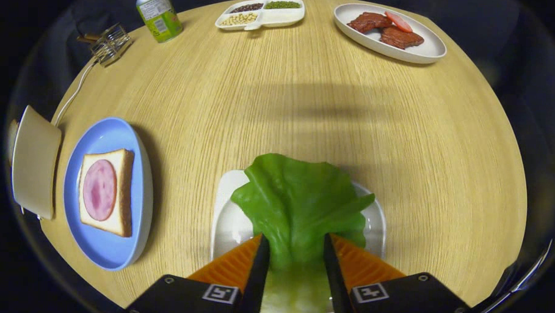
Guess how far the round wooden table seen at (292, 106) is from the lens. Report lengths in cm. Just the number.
20.3
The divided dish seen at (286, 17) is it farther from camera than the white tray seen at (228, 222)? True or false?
true
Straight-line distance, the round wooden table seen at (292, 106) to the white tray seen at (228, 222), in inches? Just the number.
5.6
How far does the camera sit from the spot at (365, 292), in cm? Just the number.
5.9
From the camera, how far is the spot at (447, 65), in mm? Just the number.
206
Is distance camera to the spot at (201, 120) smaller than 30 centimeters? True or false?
true
